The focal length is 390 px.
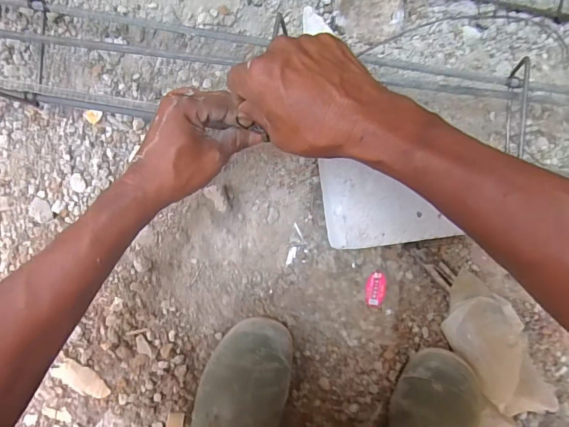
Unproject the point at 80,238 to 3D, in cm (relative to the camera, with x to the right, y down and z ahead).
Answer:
(-15.2, 1.8, 29.3)

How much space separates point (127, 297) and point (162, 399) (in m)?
0.13

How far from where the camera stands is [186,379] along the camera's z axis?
1.631 ft

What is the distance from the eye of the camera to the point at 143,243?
500mm

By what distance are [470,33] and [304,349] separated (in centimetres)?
48.2

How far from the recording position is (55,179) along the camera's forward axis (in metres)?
0.49

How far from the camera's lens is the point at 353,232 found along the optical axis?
1.486 ft

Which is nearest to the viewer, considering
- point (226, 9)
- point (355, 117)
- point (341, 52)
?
point (355, 117)

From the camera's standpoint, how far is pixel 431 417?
18.68 inches

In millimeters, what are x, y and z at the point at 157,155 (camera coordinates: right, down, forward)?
(-104, -48, 320)

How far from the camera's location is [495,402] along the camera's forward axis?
474mm

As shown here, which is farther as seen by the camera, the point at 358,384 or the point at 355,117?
the point at 358,384

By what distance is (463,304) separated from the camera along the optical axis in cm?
51.0

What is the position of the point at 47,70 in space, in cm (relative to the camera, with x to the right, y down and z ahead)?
(-28.9, -17.5, 47.9)

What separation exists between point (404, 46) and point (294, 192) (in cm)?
24.8

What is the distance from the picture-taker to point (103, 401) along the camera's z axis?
0.48m

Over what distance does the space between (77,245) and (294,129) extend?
7.14 inches

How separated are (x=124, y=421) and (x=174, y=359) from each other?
0.296 feet

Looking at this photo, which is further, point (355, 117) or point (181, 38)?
point (181, 38)

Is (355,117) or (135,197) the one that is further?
(135,197)

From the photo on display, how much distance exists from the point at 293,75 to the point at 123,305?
376mm

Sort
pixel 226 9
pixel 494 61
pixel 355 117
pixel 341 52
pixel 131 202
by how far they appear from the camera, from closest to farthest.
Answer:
pixel 355 117
pixel 341 52
pixel 131 202
pixel 226 9
pixel 494 61

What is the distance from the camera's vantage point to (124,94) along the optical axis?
48.4 cm
